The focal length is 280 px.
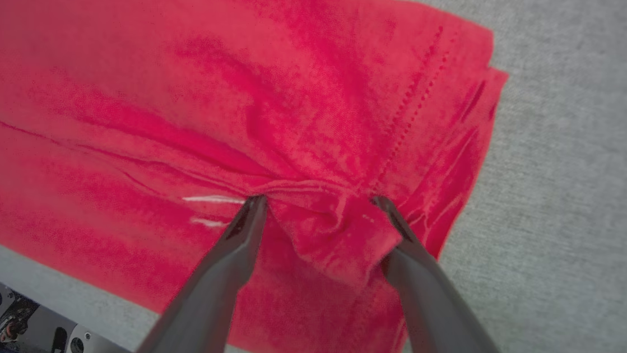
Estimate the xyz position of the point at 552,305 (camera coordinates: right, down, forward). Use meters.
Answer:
(0.087, 0.047, 0.098)

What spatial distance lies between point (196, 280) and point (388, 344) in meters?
0.075

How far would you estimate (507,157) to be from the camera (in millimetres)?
97

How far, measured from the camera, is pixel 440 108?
0.296 feet

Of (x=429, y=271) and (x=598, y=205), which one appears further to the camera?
(x=598, y=205)

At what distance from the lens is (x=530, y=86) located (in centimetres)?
9.4

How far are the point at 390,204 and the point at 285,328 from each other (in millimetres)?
65

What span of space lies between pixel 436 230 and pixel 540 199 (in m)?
0.037

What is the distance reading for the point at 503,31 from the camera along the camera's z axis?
0.095 meters

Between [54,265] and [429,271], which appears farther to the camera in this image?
[54,265]

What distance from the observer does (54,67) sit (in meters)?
0.113

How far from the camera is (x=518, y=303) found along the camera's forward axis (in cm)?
10.0

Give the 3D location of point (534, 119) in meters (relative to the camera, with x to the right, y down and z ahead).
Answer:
(0.076, -0.020, 0.095)

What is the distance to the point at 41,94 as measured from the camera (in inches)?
4.53

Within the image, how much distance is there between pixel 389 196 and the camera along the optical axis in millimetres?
100

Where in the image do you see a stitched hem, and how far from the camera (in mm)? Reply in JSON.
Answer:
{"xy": [415, 88], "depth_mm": 90}

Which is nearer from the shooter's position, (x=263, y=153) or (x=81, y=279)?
(x=263, y=153)

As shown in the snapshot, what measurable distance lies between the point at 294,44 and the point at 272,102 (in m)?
0.021
